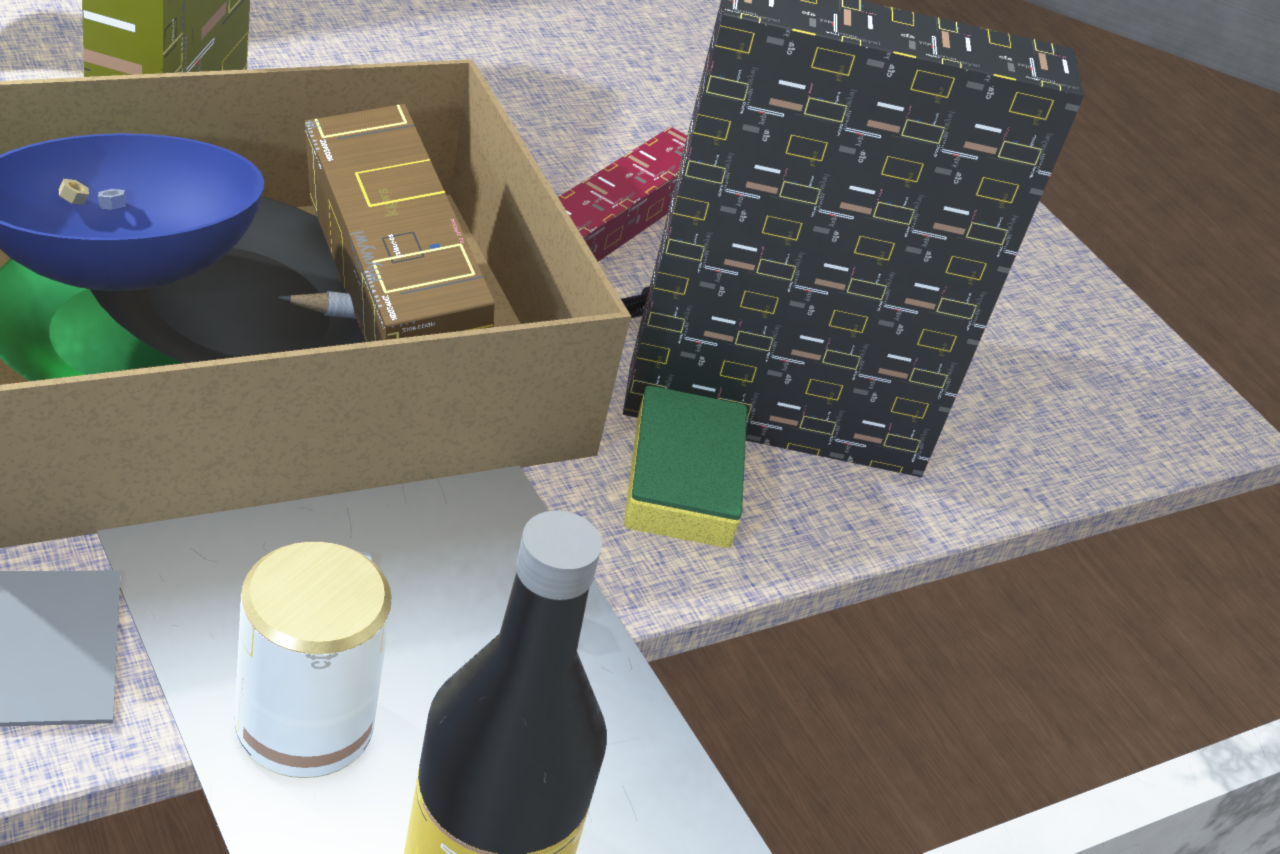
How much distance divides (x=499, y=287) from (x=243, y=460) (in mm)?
295

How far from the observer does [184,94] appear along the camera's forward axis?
114.5 centimetres

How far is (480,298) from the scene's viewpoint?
1.033 metres

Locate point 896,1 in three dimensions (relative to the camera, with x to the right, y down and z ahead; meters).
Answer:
(0.492, -0.816, 3.210)

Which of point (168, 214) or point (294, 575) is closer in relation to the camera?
point (294, 575)

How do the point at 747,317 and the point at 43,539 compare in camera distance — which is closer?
the point at 43,539

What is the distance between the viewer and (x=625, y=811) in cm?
90.6

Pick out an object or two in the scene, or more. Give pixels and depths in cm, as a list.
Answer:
- sponge (687, 467): 107.4 cm
- bowl (154, 205): 109.0 cm

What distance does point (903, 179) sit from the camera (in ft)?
3.301

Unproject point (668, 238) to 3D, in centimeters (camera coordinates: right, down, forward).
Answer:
(1.8, -11.8, 105.0)

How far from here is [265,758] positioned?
87.1 cm

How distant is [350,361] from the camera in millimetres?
968

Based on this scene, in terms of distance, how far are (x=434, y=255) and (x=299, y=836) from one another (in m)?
0.376

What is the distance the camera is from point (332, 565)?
848 millimetres

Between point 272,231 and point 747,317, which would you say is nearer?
point 747,317

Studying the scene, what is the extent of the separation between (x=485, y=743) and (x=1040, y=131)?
522 millimetres

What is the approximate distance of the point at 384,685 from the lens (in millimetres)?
937

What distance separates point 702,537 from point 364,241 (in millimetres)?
284
